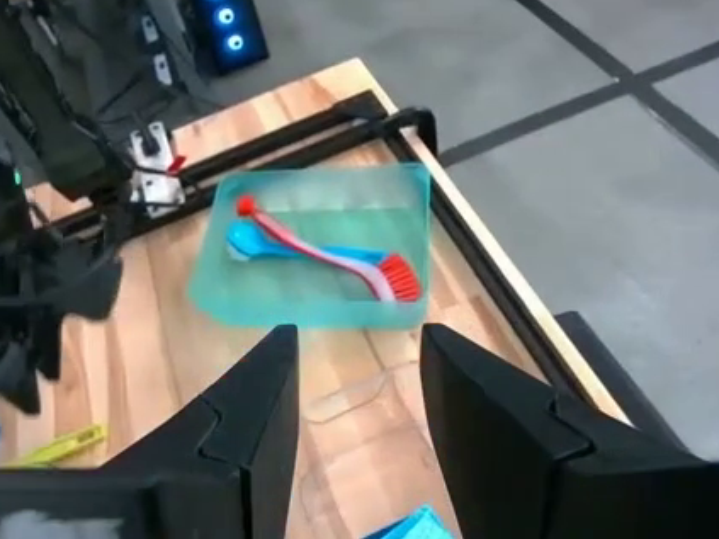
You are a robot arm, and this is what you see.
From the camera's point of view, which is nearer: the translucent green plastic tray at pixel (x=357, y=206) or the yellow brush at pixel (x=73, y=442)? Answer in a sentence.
For the translucent green plastic tray at pixel (x=357, y=206) versus the yellow brush at pixel (x=73, y=442), closer to the camera is the yellow brush.
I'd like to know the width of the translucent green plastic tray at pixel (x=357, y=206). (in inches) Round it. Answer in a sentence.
The translucent green plastic tray at pixel (x=357, y=206) has a width of 10 inches.
